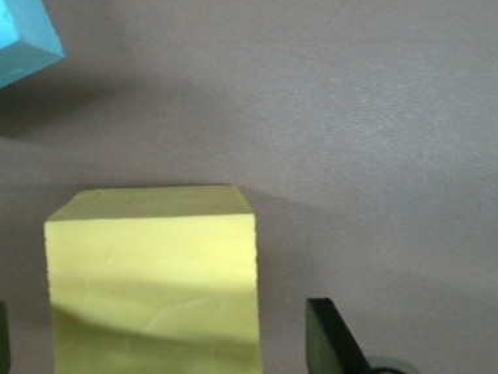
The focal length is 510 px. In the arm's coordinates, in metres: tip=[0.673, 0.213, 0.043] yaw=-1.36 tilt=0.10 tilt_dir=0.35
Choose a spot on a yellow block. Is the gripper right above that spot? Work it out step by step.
Yellow block: at (156, 310)
Spot straight below the gripper: (157, 306)
Error right in the picture ≈ 0.001 m
Error up in the picture ≈ 0.003 m
Picture right, in the arm's axes = (cos(yaw), sin(yaw)) = (cos(-1.36), sin(-1.36)) = (0.209, -0.978)
Picture up, in the arm's axes = (-sin(yaw), cos(yaw)) = (0.978, 0.209)
Move = error right · picture right + error up · picture up = 0.001 · (0.209, -0.978) + 0.003 · (0.978, 0.209) = (0.003, 0.000) m
New position = tip + move = (0.673, 0.213) + (0.003, 0.000) = (0.676, 0.213) m
Distance to move = √(0.003² + 0.000²) = 0.003 m
Lined up (within 0.02 m)? 0.003 < 0.02, so yes
